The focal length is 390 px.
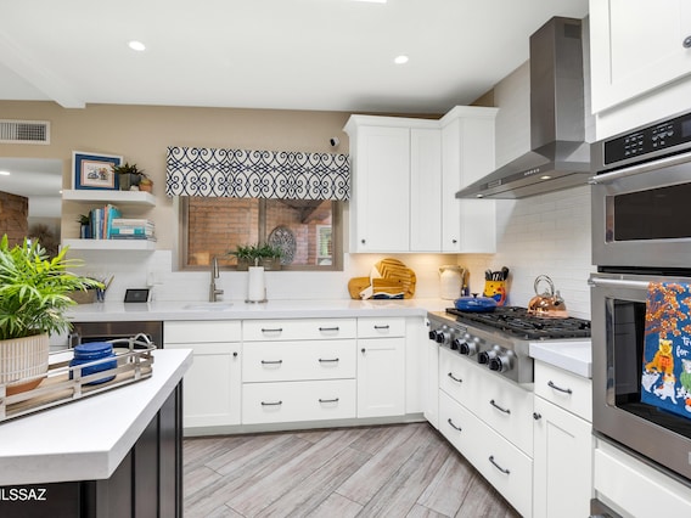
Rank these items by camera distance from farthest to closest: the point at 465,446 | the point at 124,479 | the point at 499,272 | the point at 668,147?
the point at 499,272, the point at 465,446, the point at 668,147, the point at 124,479

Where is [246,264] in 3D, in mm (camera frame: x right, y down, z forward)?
(-900, 48, 3497)

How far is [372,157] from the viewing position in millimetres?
3298

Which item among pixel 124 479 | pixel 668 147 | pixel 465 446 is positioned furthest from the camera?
pixel 465 446

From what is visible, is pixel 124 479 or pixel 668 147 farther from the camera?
pixel 668 147

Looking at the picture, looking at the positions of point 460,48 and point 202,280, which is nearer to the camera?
point 460,48

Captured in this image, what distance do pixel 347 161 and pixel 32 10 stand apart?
7.52 ft

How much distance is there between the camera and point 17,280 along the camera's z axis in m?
0.87

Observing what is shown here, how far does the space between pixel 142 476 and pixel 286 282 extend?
97.6 inches

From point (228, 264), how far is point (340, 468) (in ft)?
6.47

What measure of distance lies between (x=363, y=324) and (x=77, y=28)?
2627 mm

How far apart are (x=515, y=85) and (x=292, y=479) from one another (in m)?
3.07

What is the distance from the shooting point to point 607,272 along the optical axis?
136 cm

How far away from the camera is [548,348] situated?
169 cm

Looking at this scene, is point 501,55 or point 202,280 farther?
point 202,280

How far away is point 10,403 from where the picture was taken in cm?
82

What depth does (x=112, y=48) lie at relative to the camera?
250 centimetres

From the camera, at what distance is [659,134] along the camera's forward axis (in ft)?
3.76

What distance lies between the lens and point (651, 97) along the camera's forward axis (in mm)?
1212

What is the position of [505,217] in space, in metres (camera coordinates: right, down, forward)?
(1.25, -0.33, 3.11)

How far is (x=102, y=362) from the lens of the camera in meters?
1.03

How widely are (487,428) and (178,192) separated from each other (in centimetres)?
283

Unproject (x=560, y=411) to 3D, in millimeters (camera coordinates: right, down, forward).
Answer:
(865, 617, 1617)
